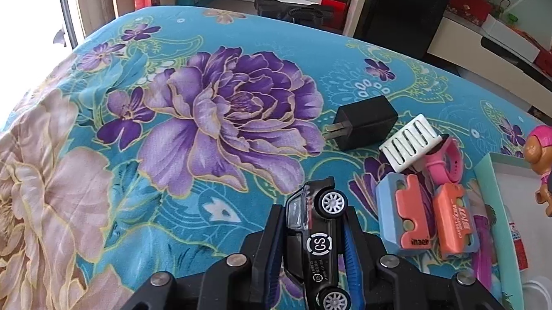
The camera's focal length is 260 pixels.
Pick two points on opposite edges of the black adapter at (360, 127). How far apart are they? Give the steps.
Actual span ≈ 4.2 cm
Edges: (354, 102), (365, 146)
Span in the image = sqrt((365 - 354)^2 + (146 - 102)^2) = 45 px
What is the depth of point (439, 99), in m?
0.32
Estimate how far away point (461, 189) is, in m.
0.21
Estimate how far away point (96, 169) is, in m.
0.16
